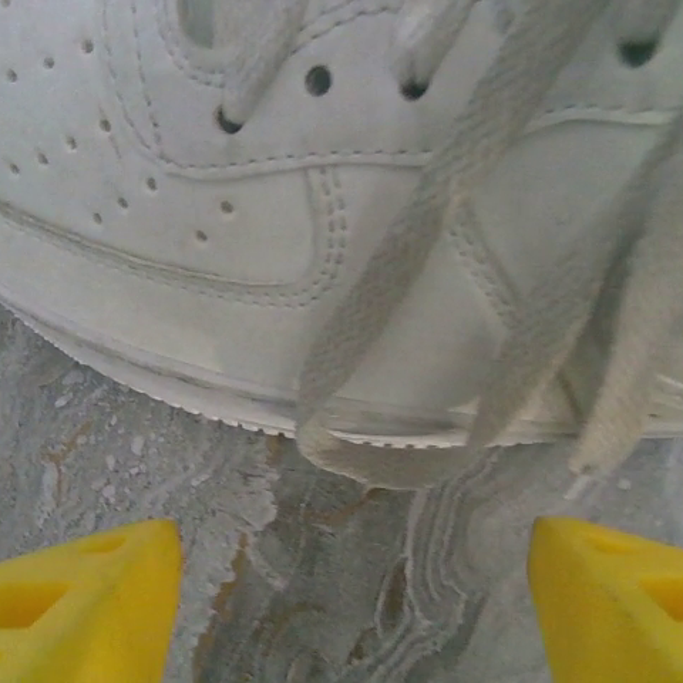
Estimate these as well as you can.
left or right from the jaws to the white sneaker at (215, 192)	Left.
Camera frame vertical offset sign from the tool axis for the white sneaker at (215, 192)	Up.
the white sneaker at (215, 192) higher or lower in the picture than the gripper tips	Higher.
